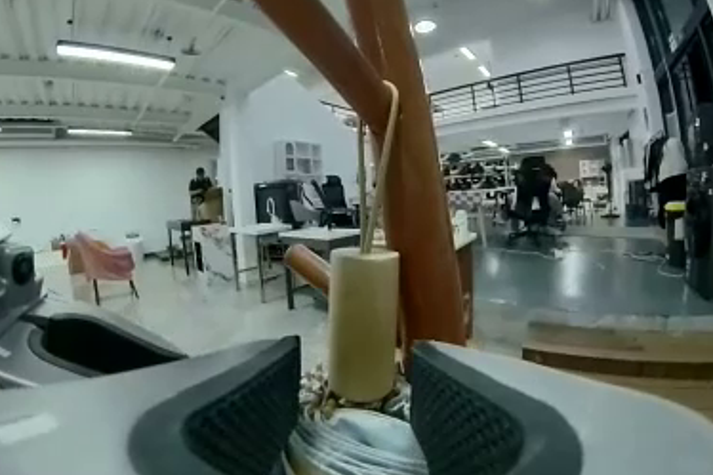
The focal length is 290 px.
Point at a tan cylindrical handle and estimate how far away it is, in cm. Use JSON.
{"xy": [363, 298], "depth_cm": 10.7}
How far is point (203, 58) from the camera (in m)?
3.010
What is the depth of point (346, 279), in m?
0.109
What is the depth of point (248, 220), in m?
3.929
